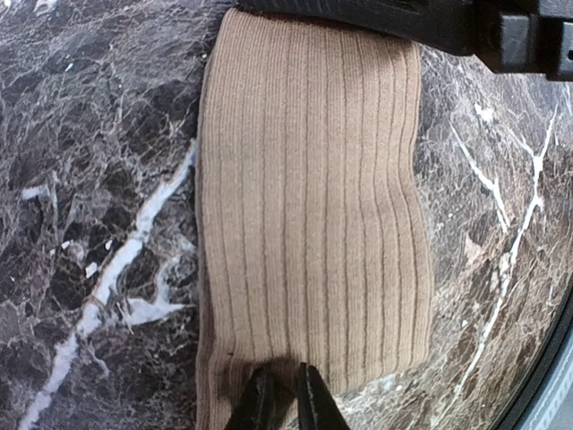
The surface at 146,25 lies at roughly 9.2 cm from the camera.
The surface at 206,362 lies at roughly 9.2 cm from the camera.
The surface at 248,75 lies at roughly 9.8 cm from the camera.
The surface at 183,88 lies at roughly 9.5 cm from the camera.
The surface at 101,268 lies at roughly 8.5 cm from the camera.
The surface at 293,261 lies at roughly 9.9 cm from the camera.
